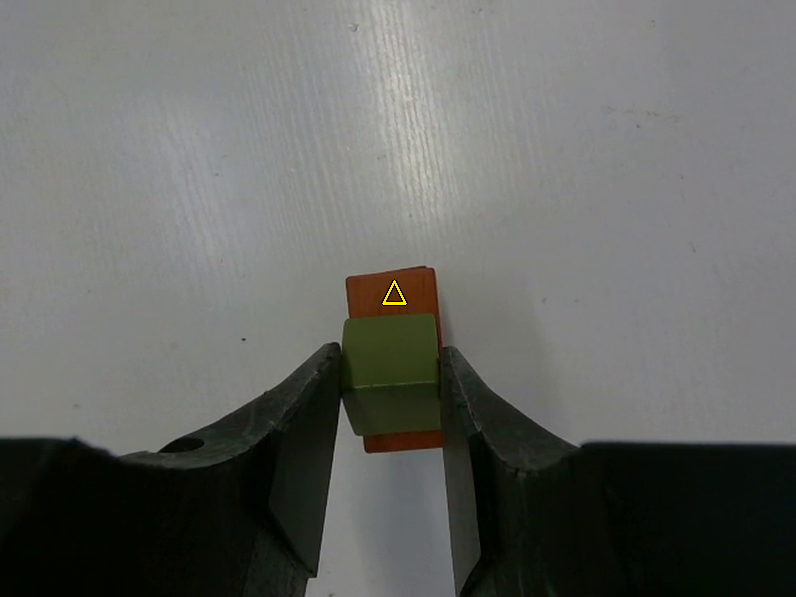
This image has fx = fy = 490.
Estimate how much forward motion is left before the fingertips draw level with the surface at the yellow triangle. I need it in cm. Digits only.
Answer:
2.2
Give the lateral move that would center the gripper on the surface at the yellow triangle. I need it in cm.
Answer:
right 0.1
